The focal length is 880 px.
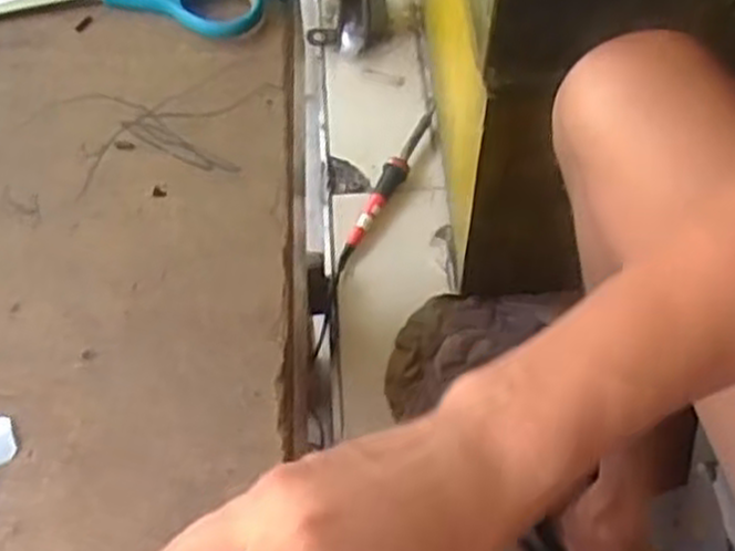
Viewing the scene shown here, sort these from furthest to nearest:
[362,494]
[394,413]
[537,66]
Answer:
1. [394,413]
2. [537,66]
3. [362,494]

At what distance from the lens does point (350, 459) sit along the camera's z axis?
30.3 cm

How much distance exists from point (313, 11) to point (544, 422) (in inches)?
39.72

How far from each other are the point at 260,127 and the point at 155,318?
117 millimetres

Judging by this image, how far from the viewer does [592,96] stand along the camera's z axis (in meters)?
0.49

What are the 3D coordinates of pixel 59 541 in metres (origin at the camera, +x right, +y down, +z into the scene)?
(-0.115, 0.099, 0.344)

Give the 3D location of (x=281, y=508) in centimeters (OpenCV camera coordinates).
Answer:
(-2.6, 7.1, 28.1)

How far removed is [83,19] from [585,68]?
0.29 meters

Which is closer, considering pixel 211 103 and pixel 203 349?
pixel 203 349

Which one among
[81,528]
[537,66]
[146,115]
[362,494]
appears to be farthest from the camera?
[537,66]

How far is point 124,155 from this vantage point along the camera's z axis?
439 millimetres

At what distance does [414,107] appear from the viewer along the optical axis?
1.10 m

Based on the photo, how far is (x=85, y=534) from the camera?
345mm

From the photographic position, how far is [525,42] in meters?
0.62

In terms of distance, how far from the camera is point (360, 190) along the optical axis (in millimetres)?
1048

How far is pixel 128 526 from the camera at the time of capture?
346mm

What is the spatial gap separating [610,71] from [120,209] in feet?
0.92

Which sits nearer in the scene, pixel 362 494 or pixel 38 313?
pixel 362 494

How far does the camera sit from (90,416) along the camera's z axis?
14.50 inches

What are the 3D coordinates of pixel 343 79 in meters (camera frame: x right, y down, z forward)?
(-0.031, -0.256, 1.123)

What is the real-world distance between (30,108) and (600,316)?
305mm

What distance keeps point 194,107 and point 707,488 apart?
0.40 metres

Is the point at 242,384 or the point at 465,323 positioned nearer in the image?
the point at 242,384
